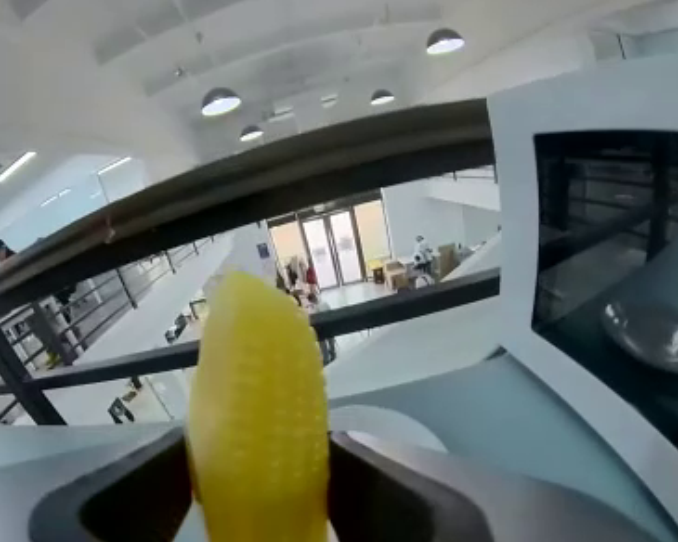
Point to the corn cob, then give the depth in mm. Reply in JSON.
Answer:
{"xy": [260, 457], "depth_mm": 63}

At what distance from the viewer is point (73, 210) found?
3529 millimetres

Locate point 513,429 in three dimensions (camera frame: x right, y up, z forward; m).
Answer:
(0.151, -0.125, 0.207)

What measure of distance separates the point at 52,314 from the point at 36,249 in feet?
8.23

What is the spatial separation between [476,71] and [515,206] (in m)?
5.98

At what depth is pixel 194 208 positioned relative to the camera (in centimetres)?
26.8

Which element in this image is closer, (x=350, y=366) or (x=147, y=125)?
(x=350, y=366)

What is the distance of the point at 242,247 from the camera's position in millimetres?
6955

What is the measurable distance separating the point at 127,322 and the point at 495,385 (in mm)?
3375

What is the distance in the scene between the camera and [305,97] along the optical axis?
546.9 cm

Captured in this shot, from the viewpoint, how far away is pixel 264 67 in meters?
4.50

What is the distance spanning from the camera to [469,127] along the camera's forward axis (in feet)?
0.94

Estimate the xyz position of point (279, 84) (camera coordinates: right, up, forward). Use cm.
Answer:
(-104.7, 390.9, 525.1)

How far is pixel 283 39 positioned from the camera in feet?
12.90

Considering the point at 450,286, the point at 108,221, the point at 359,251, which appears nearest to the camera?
the point at 108,221

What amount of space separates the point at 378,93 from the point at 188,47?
3724 millimetres

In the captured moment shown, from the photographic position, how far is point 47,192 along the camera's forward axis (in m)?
3.26

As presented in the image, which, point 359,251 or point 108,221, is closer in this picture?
point 108,221
